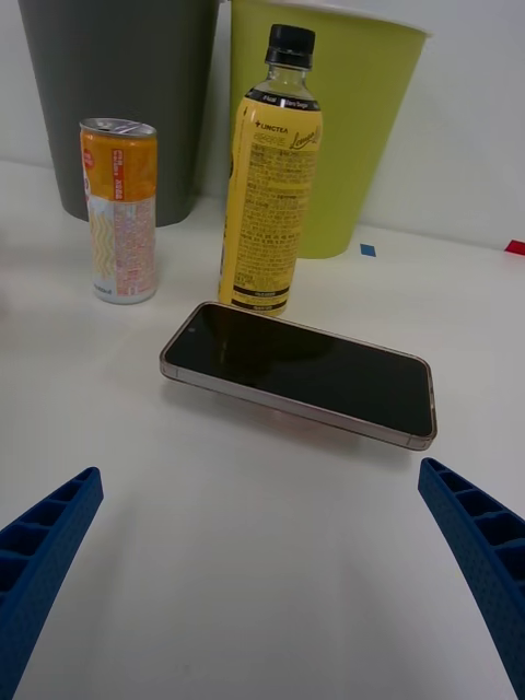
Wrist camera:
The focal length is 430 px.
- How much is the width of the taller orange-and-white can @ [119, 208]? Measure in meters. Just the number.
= 0.050
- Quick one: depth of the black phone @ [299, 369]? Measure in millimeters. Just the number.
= 261
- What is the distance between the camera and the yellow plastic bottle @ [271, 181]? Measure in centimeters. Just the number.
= 30.2
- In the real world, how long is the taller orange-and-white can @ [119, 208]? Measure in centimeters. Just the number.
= 13.9
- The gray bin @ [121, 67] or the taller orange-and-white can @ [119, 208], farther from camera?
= gray bin
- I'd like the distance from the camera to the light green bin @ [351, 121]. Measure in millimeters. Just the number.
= 416
